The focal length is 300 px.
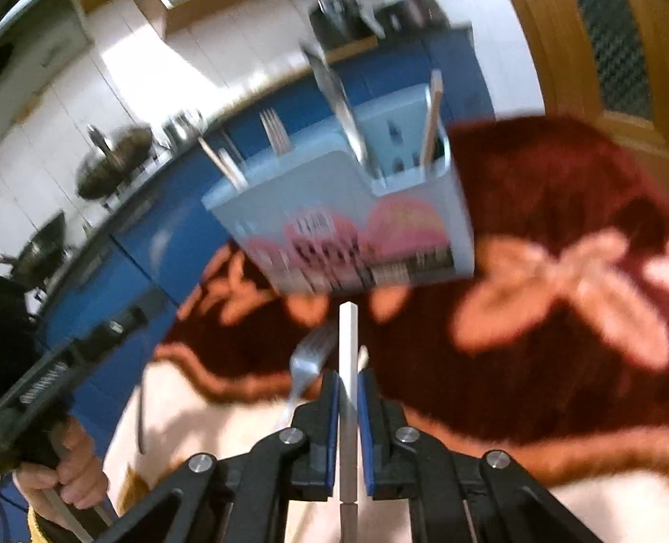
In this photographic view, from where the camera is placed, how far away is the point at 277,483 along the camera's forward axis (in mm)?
57

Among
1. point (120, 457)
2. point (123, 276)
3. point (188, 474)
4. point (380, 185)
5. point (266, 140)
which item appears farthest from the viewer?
point (266, 140)

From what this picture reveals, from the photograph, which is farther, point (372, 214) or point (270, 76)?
point (270, 76)

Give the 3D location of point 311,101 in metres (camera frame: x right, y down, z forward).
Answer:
(-0.070, -0.495, 0.754)

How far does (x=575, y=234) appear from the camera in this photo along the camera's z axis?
17.5 centimetres

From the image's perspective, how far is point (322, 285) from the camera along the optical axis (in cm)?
24.9

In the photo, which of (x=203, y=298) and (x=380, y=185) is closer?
(x=380, y=185)

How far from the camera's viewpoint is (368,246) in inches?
7.94

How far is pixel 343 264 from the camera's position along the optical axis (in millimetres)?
221

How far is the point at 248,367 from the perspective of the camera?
0.748ft

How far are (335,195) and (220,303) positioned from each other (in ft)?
0.71

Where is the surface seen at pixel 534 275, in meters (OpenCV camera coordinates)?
(0.127, -0.001, 0.157)

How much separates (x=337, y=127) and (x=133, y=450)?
372 millimetres

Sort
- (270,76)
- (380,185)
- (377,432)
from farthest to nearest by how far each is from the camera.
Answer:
(270,76) > (380,185) > (377,432)

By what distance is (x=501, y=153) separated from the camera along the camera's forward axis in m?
0.28

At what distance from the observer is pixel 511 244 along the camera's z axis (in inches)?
8.13

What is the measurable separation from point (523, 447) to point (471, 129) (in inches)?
16.25

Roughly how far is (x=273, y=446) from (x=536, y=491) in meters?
0.07

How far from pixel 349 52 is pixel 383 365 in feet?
3.08

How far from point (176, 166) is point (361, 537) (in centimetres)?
76.6

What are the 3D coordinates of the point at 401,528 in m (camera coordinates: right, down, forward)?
(0.030, 0.116, 0.095)

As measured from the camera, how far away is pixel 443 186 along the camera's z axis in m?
0.16

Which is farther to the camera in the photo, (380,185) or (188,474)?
(380,185)
